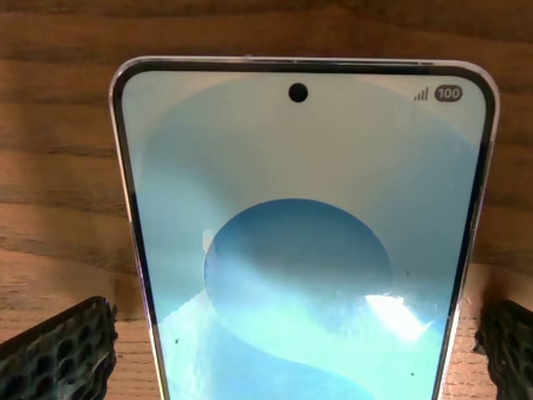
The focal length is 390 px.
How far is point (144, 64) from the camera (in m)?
0.071
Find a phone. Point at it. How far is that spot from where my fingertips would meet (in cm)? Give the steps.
Where the fingertips would meet: pixel (294, 322), depth ≈ 9.5 cm
Phone: pixel (304, 161), depth ≈ 7.4 cm
Ahead = object depth - fingertip depth = 7.4 - 9.5 = -2.1 cm
Right of the fingertips ≈ 0.2 cm
Down from the fingertips ≈ -3.8 cm
Straight-line distance = √(ahead² + right² + down²) = √((-2.1)² + 0.2² + (-3.8)²) = 4.3 cm
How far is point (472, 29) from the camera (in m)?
0.072
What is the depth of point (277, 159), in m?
0.074
